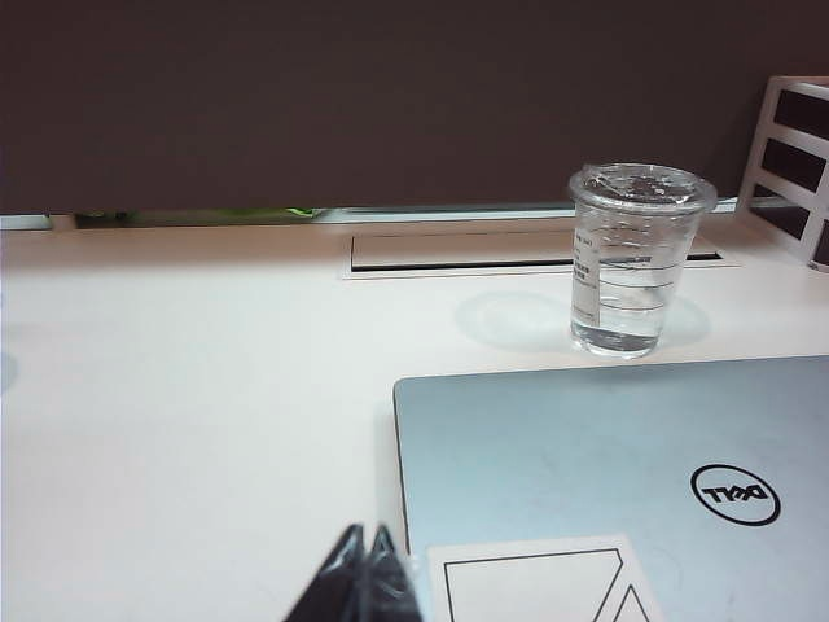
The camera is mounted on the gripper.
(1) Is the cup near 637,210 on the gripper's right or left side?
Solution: right
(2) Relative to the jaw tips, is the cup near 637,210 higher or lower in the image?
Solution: higher
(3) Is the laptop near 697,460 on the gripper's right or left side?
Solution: right
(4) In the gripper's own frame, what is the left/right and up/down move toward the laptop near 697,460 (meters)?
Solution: 0.149m right, 0.137m down
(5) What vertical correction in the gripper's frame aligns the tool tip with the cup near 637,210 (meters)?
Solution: 0.043m down
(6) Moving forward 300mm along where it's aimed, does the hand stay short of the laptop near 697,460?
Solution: no
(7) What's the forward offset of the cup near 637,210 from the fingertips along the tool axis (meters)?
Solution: around 0.289m
